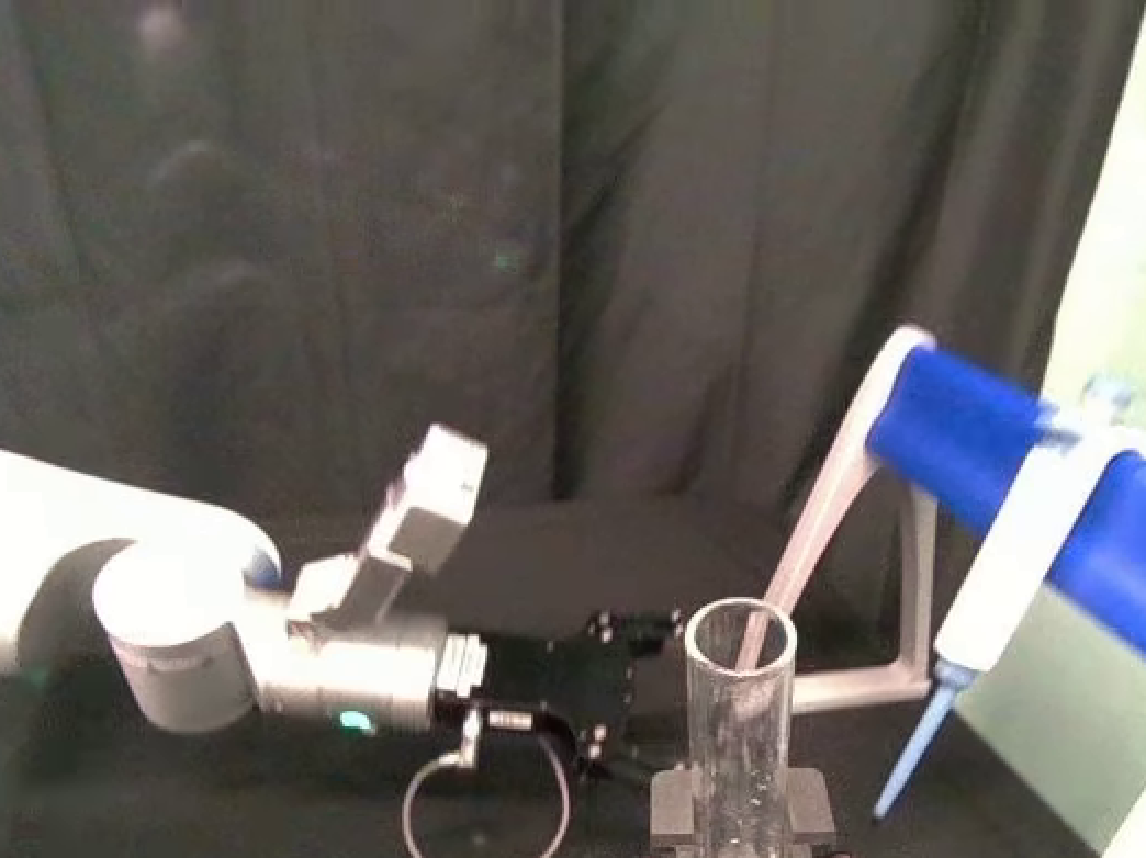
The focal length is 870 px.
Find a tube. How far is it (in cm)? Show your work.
Pixel: (740, 641)
Edges: (694, 786), (784, 786)
Size in pixels = 784 − 694 = 90 px
Physical size ≈ 1.4 cm
Depth = focal length × physical size / size in pixels = 870 × 1.4 / 90 = 13.5 cm
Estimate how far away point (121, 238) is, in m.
0.653
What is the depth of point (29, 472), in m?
0.405
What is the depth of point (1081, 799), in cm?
89.9
